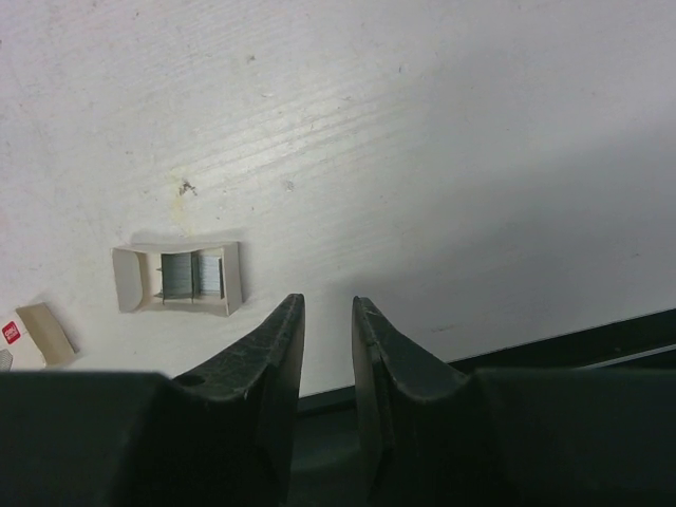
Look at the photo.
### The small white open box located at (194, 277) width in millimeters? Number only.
30

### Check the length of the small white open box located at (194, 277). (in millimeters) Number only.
54

